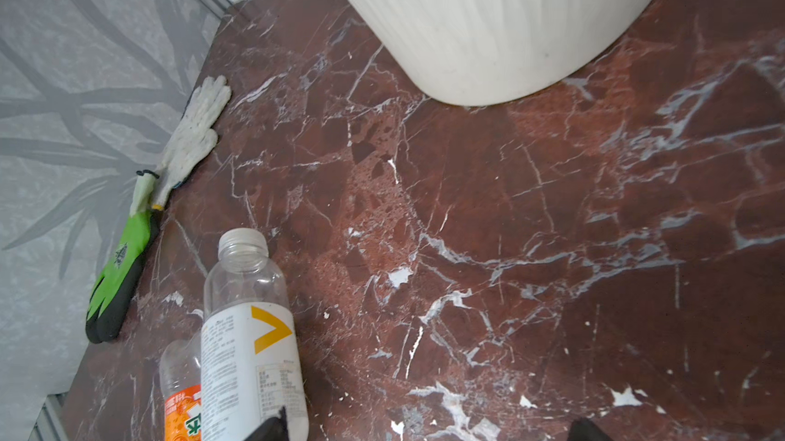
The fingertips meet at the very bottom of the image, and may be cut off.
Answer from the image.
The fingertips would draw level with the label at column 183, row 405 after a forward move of 10.5 cm.
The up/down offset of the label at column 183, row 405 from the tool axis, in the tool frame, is 11.7 cm down.
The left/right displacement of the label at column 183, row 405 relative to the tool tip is 18.4 cm left.
